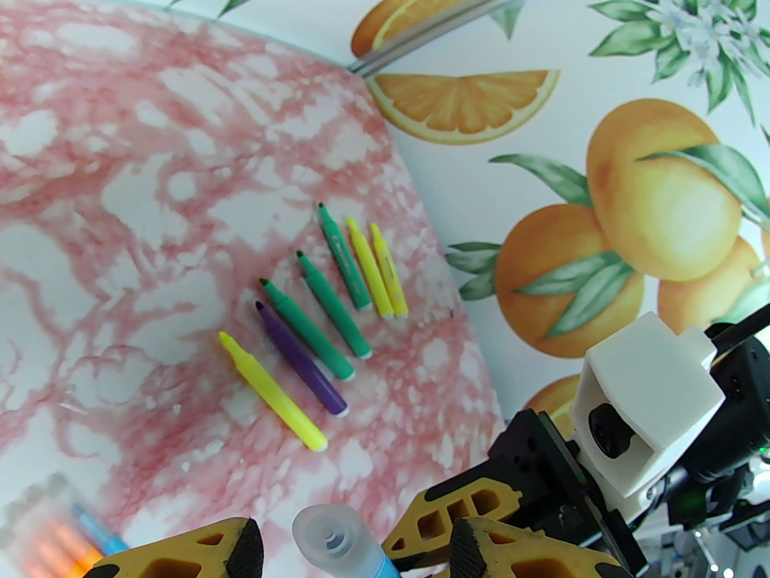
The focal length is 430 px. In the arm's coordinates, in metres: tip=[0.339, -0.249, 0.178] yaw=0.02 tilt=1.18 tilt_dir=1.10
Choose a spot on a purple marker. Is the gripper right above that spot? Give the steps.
Purple marker: at (292, 350)
Going straight down, the gripper lands at: (331, 524)
Offset right in the image ≈ 0.137 m (as if seen from straight overhead; perspective puts the point's pixel left of the landing spot)
Offset up in the image ≈ 0.140 m
Image right, in the arm's axes = (cos(yaw), sin(yaw)) = (cos(0.02), sin(0.02)) = (1.000, 0.020)
Image up, in the arm's axes = (-sin(yaw), cos(yaw)) = (-0.020, 1.000)
Move = offset right × image right + offset up × image up = 0.137 × (1.000, 0.020) + 0.140 × (-0.020, 1.000) = (0.134, 0.143) m
Goal = tip + move = (0.339, -0.249) + (0.134, 0.143) = (0.473, -0.106) m
Length of the move = √(0.134² + 0.143²) = 0.196 m
Lined up (within 0.02 m)? 0.196 ≥ 0.02, so no
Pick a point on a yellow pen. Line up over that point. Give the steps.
Yellow pen: at (247, 366)
Going straight down, the gripper lands at: (331, 524)
Offset right in the image ≈ 0.093 m (as if seen from straight overhead; perspective puts the point's pixel left of the landing spot)
Offset up in the image ≈ 0.112 m
Image right, in the arm's axes = (cos(yaw), sin(yaw)) = (cos(0.02), sin(0.02)) = (1.000, 0.020)
Image up, in the arm's axes = (-sin(yaw), cos(yaw)) = (-0.020, 1.000)
Move = offset right × image right + offset up × image up = 0.093 × (1.000, 0.020) + 0.112 × (-0.020, 1.000) = (0.091, 0.114) m
Goal = tip + move = (0.339, -0.249) + (0.091, 0.114) = (0.430, -0.135) m
Length of the move = √(0.091² + 0.114²) = 0.146 m
Lined up already (within 0.02 m)? 0.146 ≥ 0.02, so no
